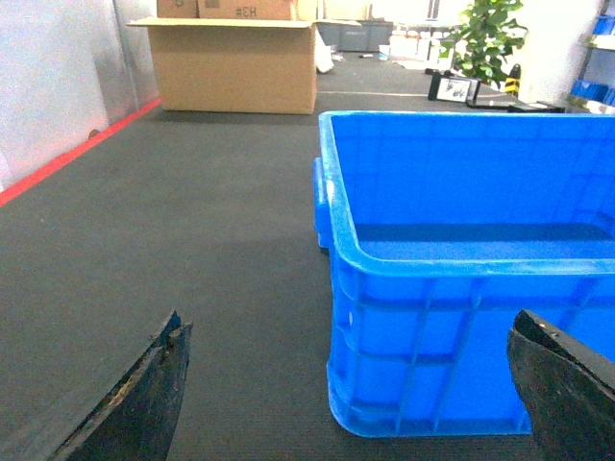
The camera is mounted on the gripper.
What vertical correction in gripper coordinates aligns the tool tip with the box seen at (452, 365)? down 12.9 cm
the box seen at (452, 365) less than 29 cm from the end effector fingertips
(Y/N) Y
